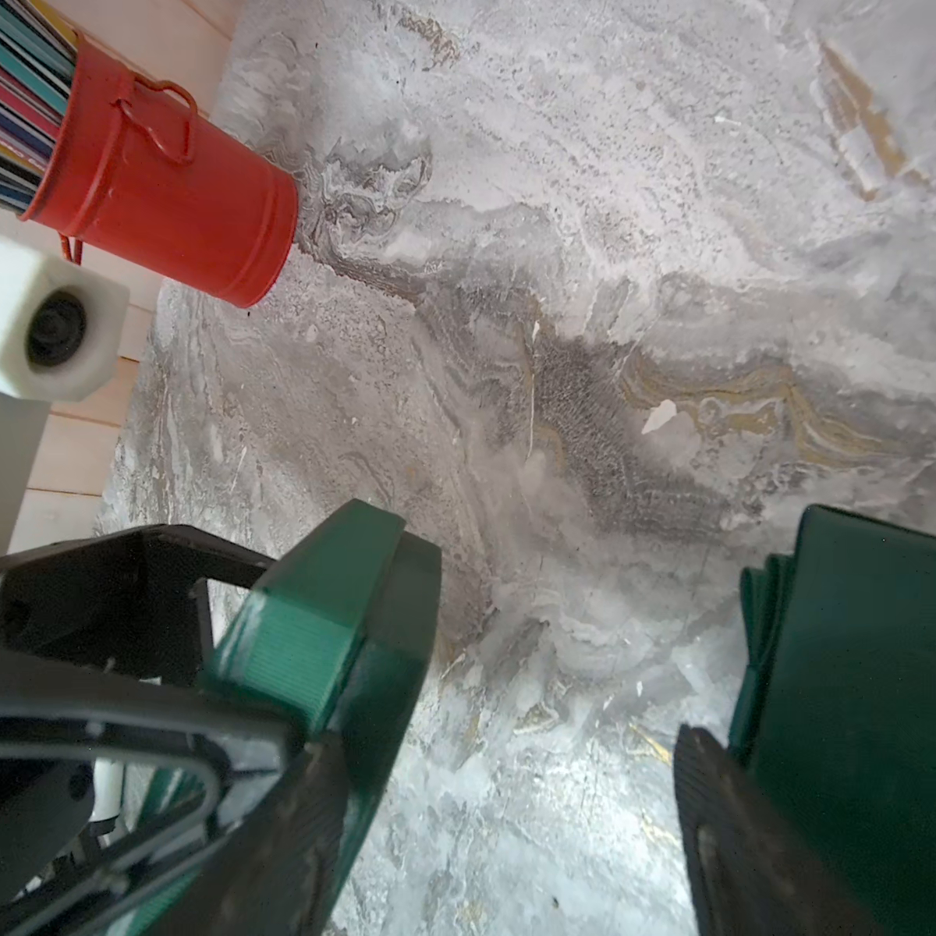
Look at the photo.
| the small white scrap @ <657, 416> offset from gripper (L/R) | right: 1.7 in |
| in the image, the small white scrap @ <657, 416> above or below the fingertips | above |
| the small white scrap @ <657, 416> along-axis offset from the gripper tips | 3.8 in |
